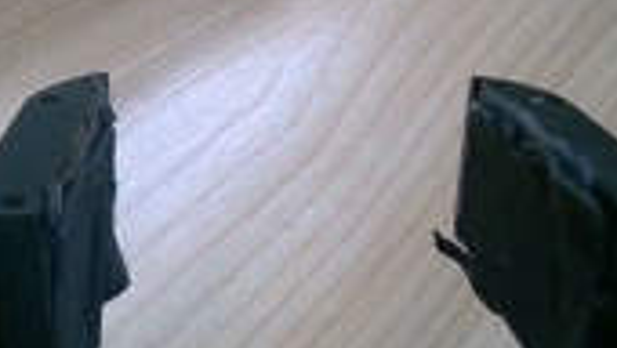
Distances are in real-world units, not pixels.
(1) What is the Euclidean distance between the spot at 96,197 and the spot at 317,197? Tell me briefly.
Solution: Just about 10.5 centimetres.
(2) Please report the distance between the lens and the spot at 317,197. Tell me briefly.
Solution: 18.9 centimetres or so.
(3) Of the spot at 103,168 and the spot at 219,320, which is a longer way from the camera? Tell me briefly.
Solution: The spot at 219,320, by depth.
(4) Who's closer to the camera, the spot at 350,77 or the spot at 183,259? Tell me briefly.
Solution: Looks like the spot at 183,259.
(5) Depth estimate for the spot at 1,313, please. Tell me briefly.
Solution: Close to 7.3 centimetres.
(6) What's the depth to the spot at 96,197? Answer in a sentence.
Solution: It's 8.8 centimetres away.
